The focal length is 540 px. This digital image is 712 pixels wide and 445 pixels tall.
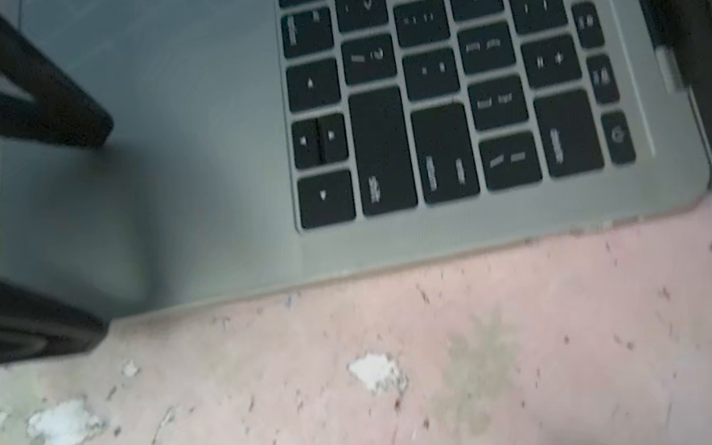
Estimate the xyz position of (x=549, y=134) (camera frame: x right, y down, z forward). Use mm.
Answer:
(61, -25, 167)

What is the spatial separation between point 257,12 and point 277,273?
0.09m

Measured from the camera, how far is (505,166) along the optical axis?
0.17 m

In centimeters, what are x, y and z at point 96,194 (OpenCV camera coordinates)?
(-8.2, -0.6, 19.6)

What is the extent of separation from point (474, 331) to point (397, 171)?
2.06 inches

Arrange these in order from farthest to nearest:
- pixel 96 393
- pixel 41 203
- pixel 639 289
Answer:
pixel 41 203, pixel 96 393, pixel 639 289

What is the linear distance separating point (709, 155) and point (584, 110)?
40mm

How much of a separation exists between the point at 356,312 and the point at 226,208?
0.172ft

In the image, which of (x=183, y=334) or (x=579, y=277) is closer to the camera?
(x=579, y=277)

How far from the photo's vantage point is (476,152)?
0.563ft

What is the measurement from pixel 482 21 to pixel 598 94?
0.04m

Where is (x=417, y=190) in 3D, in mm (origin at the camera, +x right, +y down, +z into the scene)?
(20, -8, 171)

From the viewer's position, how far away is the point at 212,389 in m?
0.17

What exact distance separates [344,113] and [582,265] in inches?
3.48

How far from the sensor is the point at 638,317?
0.474 feet

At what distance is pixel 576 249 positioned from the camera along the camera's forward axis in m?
0.16

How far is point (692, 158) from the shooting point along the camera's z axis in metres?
0.15

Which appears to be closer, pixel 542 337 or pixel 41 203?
pixel 542 337

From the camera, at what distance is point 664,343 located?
0.14 meters

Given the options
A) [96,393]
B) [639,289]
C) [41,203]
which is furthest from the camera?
[41,203]

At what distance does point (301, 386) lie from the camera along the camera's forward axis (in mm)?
161

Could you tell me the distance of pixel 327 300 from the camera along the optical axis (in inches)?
6.67
